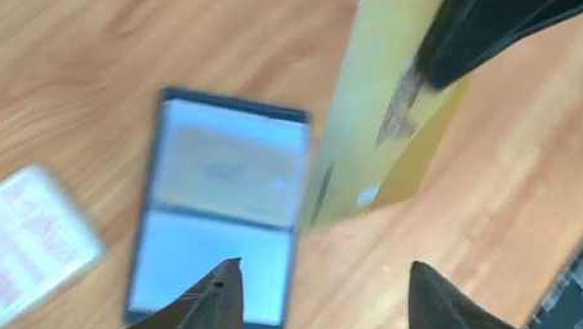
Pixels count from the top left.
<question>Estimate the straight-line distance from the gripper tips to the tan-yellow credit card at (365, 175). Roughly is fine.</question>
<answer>Measured at the fingertips, my distance to the tan-yellow credit card at (365, 175) is 44 mm.</answer>
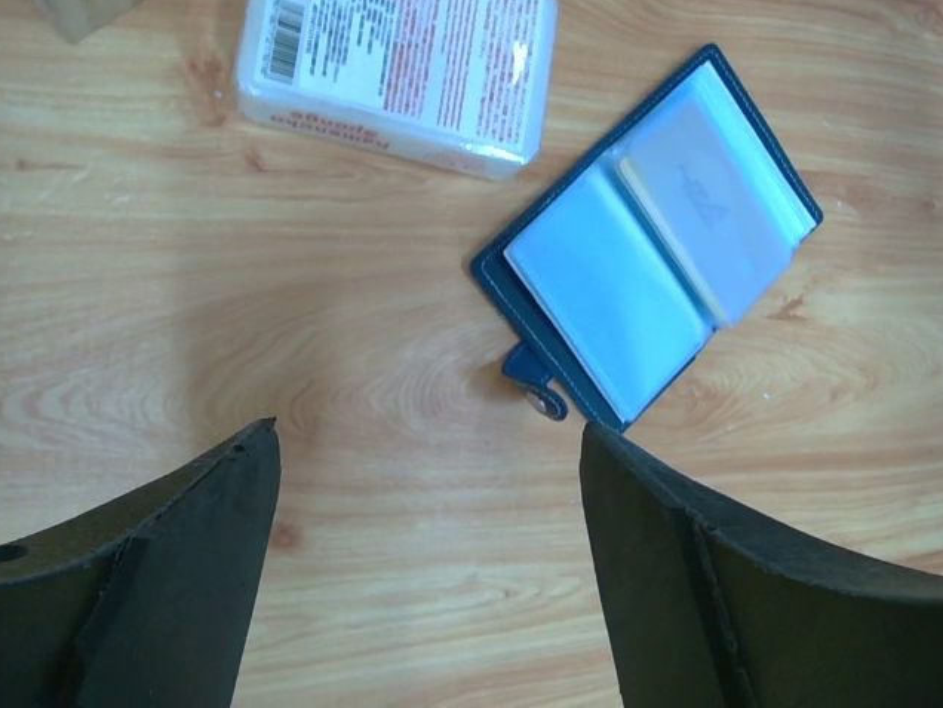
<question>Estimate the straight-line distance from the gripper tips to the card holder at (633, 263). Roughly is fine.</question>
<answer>Measured at the fingertips, my distance to the card holder is 165 mm.</answer>
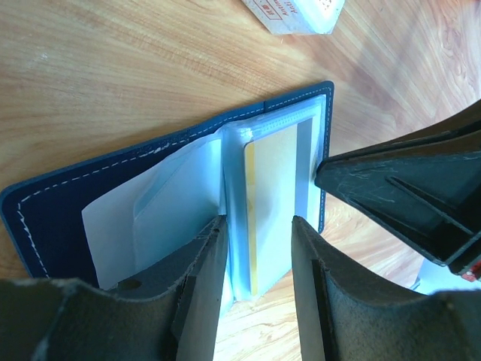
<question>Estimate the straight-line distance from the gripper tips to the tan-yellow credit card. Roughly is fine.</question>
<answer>Measured at the fingertips, my distance to the tan-yellow credit card is 33 mm.</answer>
